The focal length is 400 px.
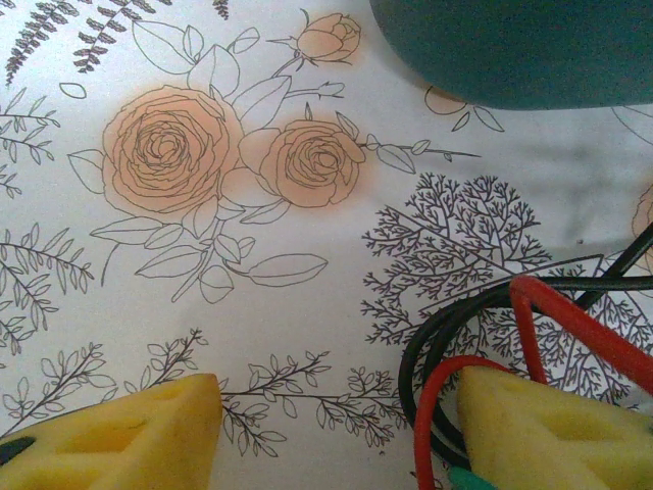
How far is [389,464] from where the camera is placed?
9.3 centimetres

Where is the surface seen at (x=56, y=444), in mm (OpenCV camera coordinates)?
(-44, 32, 63)

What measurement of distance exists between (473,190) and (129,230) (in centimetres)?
9.4

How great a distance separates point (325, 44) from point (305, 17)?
0.011 metres

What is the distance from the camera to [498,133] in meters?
0.110

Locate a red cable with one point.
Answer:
(571, 322)

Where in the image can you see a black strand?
(409,357)

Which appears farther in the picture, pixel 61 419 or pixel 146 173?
pixel 146 173

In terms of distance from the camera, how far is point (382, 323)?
100 mm

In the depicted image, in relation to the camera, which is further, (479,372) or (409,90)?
(409,90)

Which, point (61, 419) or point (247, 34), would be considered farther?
point (247, 34)

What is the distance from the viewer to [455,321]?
95 millimetres

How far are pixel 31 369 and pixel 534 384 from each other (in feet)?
0.389

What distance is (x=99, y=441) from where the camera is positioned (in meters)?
0.072

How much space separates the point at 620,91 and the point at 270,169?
0.289 ft

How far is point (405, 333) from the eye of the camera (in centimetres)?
9.9

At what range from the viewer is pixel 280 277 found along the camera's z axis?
103 millimetres

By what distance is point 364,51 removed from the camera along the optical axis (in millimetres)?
116

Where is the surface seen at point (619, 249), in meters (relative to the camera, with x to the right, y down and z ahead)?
(0.075, 0.001, 0.102)
